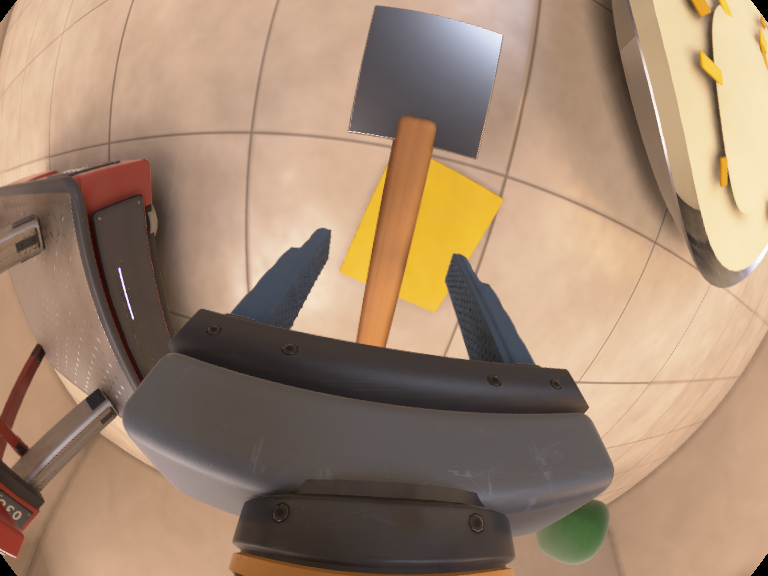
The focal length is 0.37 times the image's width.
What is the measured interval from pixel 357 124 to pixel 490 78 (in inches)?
3.82

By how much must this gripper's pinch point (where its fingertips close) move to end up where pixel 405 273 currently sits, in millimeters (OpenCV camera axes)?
(26, 3, 194)

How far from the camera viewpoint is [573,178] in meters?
0.320

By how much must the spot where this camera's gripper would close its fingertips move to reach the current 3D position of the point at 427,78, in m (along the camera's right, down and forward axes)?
(0.024, -0.112, -0.060)

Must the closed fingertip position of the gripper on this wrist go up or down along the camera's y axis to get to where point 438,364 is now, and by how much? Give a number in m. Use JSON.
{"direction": "down", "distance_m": 0.046}

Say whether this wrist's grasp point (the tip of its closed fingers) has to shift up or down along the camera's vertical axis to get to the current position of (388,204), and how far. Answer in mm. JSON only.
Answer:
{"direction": "up", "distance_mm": 33}

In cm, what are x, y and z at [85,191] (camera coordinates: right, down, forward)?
(-35.7, -11.5, 18.4)

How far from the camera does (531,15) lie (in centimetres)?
21.2

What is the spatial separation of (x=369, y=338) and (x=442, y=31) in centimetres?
24.7

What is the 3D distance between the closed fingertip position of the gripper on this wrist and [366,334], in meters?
0.075

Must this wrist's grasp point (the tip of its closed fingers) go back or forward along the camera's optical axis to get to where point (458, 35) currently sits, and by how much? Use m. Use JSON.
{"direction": "back", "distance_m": 0.078}

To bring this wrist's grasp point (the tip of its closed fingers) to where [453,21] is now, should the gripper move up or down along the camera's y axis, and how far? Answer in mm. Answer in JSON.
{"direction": "up", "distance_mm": 153}

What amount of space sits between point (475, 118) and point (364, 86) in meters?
0.076

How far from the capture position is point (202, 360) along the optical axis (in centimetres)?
6.2

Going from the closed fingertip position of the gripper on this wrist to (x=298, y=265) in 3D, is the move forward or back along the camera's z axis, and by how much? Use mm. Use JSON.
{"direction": "back", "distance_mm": 68}

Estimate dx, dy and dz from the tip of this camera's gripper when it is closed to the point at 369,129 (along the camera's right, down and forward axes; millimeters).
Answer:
(-14, -81, -41)

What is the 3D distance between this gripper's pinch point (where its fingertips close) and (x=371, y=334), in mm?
74

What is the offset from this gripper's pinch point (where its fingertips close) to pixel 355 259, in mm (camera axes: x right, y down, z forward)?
(-45, -16, 187)

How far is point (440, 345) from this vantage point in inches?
18.39

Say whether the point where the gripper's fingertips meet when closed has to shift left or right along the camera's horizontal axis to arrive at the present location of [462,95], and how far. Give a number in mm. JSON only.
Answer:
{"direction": "right", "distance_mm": 47}
